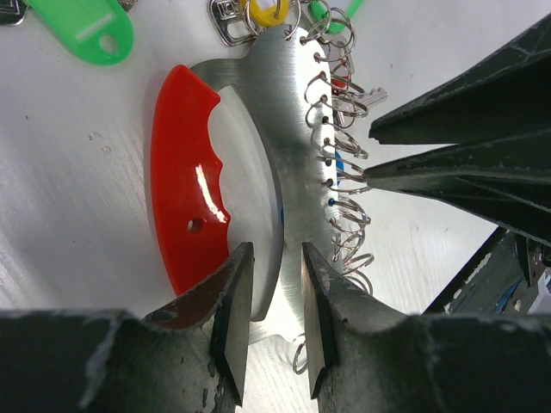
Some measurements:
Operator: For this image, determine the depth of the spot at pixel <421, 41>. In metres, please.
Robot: 0.213 meters.
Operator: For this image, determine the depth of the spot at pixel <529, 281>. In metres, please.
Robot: 0.341 meters.
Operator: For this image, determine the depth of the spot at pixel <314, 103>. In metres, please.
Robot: 0.157 meters.
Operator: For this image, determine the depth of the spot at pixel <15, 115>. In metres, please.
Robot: 0.099 meters.
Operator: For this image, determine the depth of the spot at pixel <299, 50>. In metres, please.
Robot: 0.150 meters.
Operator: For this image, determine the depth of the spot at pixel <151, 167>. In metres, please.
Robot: 0.121 meters.
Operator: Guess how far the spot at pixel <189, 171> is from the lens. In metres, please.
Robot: 0.129 meters.
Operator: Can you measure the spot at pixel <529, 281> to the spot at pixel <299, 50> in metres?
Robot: 0.346 meters.
